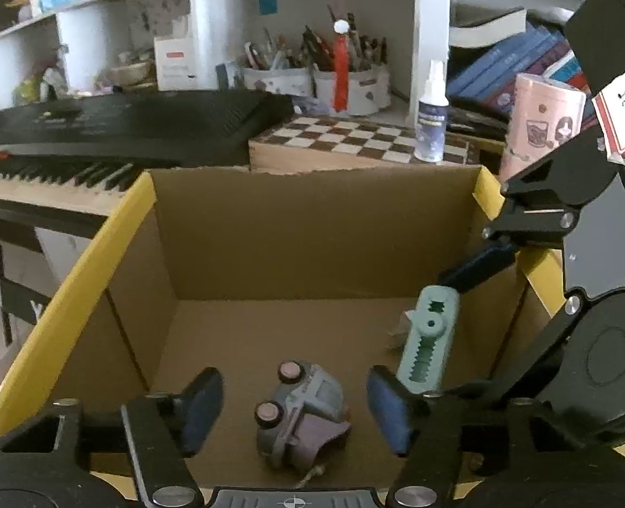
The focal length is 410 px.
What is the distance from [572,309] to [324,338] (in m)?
0.20

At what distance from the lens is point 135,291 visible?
23.6 centimetres

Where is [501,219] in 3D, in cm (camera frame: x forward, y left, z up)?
(18.8, -9.3, 1.8)

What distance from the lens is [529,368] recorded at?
0.13 meters

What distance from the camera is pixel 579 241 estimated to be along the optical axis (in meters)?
0.13

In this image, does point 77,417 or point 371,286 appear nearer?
point 77,417

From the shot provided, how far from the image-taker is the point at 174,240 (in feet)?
0.96

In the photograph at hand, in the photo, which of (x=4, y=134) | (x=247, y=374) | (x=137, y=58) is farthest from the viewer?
(x=137, y=58)

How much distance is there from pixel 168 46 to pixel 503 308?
0.78 meters

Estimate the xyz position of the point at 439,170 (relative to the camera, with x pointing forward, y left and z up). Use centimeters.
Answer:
(26.4, -8.5, 5.6)

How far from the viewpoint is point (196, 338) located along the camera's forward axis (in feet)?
0.96

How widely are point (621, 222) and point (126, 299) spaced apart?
0.24 meters

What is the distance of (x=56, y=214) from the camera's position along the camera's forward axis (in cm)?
47.4

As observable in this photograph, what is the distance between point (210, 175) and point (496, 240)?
0.596ft

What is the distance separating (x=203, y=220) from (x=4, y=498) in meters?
0.25

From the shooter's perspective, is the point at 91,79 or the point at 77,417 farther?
the point at 91,79

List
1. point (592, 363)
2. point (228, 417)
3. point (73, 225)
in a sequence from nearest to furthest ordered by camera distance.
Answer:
point (592, 363) → point (228, 417) → point (73, 225)

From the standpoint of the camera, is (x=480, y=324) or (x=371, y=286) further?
(x=371, y=286)

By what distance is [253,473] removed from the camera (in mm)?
207

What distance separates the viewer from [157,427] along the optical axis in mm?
79

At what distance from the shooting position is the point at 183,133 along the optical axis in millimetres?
561

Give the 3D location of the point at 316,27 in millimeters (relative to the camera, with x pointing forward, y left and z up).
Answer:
(777, -11, 477)

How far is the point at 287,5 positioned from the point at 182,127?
1.401 feet
